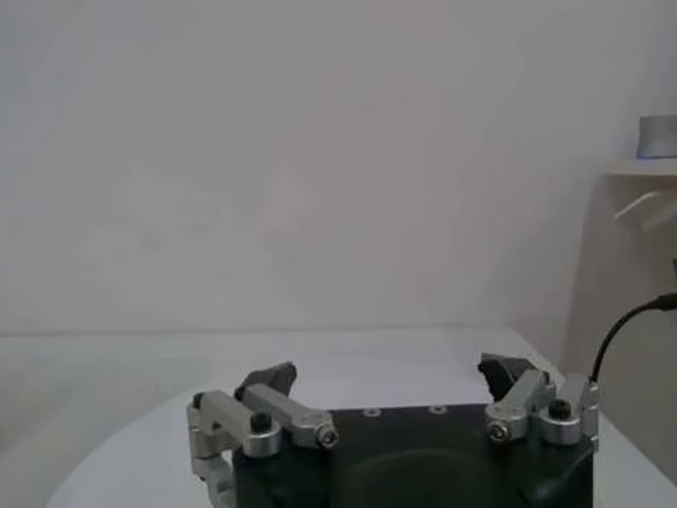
* **distance from camera to the spot at (399, 151):** 579 millimetres.
* **depth gap the spot at (386, 218) vs the spot at (389, 381):** 139 millimetres.
* **measured depth of the spot at (444, 36):** 550 millimetres.
* **lens-to-spot at (190, 62) distance:** 556 millimetres.
* **the spot at (419, 216) depth value:** 597 millimetres.
* **camera-to-spot at (341, 298) distance:** 618 millimetres.
* **estimated 3D distance, the spot at (419, 216) to the spot at (444, 36):** 221 millimetres.
